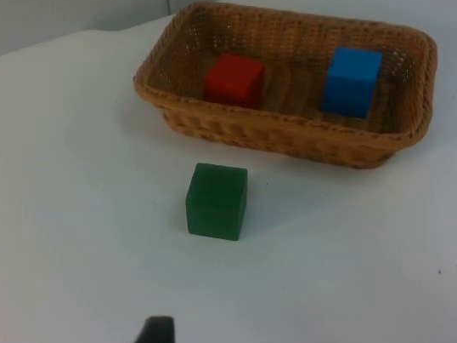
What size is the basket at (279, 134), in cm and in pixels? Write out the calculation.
Actual span: about 29.5 cm
Edge pixels: (139, 67), (433, 103)
Span in the image = sqrt((433 - 139)^2 + (103 - 67)^2) = 296 px
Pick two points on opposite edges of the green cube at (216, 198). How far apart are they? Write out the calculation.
Actual span: about 6.7 cm
Edge pixels: (210, 236), (222, 165)
Span in the image = sqrt((222 - 210)^2 + (236 - 165)^2) = 72 px
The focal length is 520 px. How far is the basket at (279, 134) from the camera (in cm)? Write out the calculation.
Depth = focal length * actual span / span in the image = 520 * 29.5 / 296 = 51.8 cm
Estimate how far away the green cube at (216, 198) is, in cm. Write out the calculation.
Depth = focal length * actual span / span in the image = 520 * 6.7 / 72 = 48.4 cm
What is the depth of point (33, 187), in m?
0.547
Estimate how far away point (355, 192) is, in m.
0.516
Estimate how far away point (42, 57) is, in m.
0.700
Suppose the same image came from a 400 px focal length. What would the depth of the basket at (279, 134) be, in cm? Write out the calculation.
Depth = focal length * actual span / span in the image = 400 * 29.5 / 296 = 39.9 cm
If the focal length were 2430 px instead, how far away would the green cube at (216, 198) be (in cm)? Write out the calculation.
Depth = focal length * actual span / span in the image = 2430 * 6.7 / 72 = 226.1 cm
